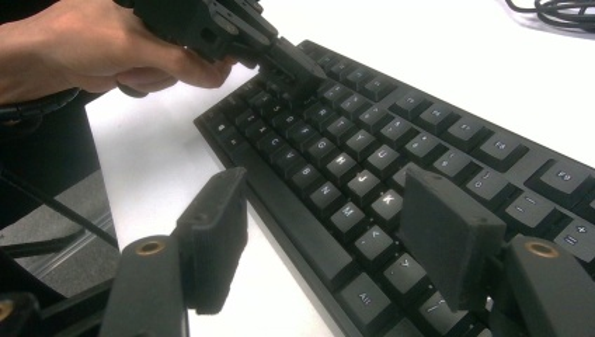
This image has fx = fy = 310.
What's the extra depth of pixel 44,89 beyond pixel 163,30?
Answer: 41 millimetres
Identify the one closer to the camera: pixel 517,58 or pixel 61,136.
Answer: Pixel 517,58
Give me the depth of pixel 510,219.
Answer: 127 millimetres
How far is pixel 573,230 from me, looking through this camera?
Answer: 116 millimetres
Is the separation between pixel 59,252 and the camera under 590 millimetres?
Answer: No
